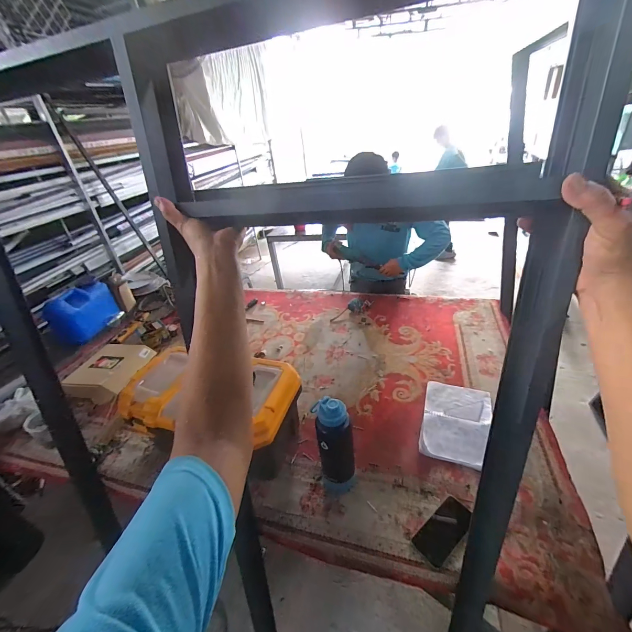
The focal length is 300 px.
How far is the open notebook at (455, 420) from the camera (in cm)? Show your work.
Edges: (463, 387), (447, 462)
Real size ≈ 24.3 cm
Size in pixels = sqrt((463 - 447)^2 + (462 - 387)^2) = 77 px
Distance from the camera = focal length * real size / size in pixels = 300 * 24.3 / 77 = 94.7 cm
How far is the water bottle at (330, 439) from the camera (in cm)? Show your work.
Edges: (328, 396), (343, 492)
Real size ≈ 25.4 cm
Size in pixels = sqrt((343 - 328)^2 + (492 - 396)^2) = 97 px
Distance from the camera = focal length * real size / size in pixels = 300 * 25.4 / 97 = 78.6 cm
